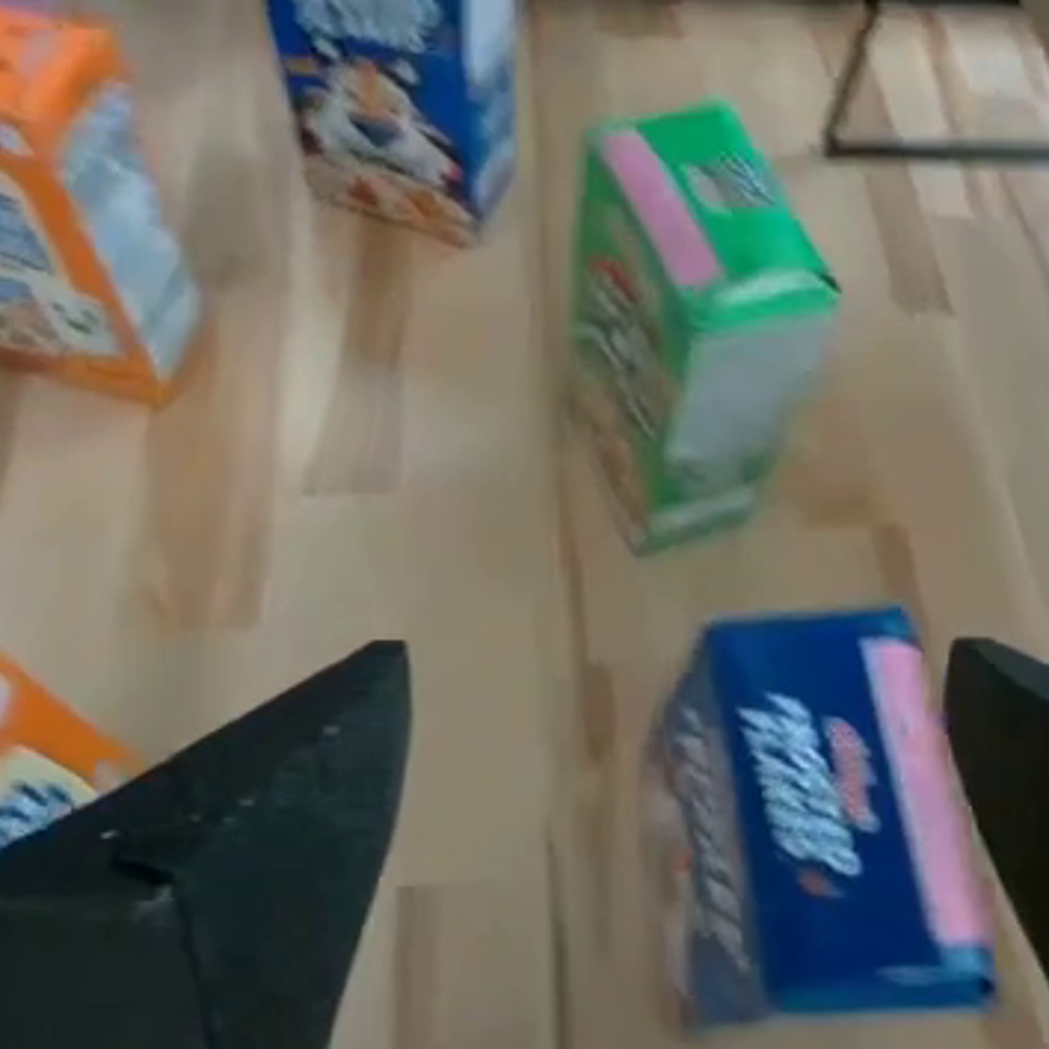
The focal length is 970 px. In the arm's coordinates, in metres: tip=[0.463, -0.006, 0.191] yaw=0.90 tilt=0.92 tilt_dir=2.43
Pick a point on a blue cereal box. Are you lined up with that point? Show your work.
Blue cereal box: pixel (810, 840)
Where the gripper would land if lowered straight down: (606, 948)
Error right in the image ≈ 0.028 m
Error up in the image ≈ 0.000 m
Image right, in the arm's axes = (cos(yaw), sin(yaw)) = (cos(0.90), sin(0.90)) = (0.622, 0.783)
Image up, in the arm's axes = (-sin(yaw), cos(yaw)) = (-0.783, 0.622)
Move = error right × image right + error up × image up = 0.028 × (0.622, 0.783) + 0.000 × (-0.783, 0.622) = (0.017, 0.022) m
New position = tip + move = (0.463, -0.006) + (0.017, 0.022) = (0.480, 0.016) m
Distance to move = √(0.017² + 0.022²) = 0.028 m
Lined up (within 0.02 m)? 0.028 ≥ 0.02, so no
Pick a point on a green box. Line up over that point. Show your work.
Green box: pixel (706, 297)
Where the gripper would land if lowered straight down: (606, 948)
Error right in the image ≈ 0.014 m
Error up in the image ≈ 0.122 m
Image right, in the arm's axes = (cos(yaw), sin(yaw)) = (cos(0.90), sin(0.90)) = (0.622, 0.783)
Image up, in the arm's axes = (-sin(yaw), cos(yaw)) = (-0.783, 0.622)
Move = error right × image right + error up × image up = 0.014 × (0.622, 0.783) + 0.122 × (-0.783, 0.622) = (-0.087, 0.087) m
New position = tip + move = (0.463, -0.006) + (-0.087, 0.087) = (0.376, 0.081) m
Distance to move = √((-0.087)² + 0.087²) = 0.123 m
Lined up already (within 0.02 m)? 0.123 ≥ 0.02, so no
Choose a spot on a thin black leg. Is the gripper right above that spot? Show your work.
Thin black leg: pixel (955, 149)
Where the gripper would land if lowered straight down: (606, 948)
Error right in the image ≈ 0.157 m
Error up in the image ≈ 0.341 m
Image right, in the arm's axes = (cos(yaw), sin(yaw)) = (cos(0.90), sin(0.90)) = (0.622, 0.783)
Image up, in the arm's axes = (-sin(yaw), cos(yaw)) = (-0.783, 0.622)
Move = error right × image right + error up × image up = 0.157 × (0.622, 0.783) + 0.341 × (-0.783, 0.622) = (-0.169, 0.335) m
New position = tip + move = (0.463, -0.006) + (-0.169, 0.335) = (0.294, 0.329) m
Distance to move = √((-0.169)² + 0.335²) = 0.375 m
Lined up (within 0.02 m)? 0.375 ≥ 0.02, so no
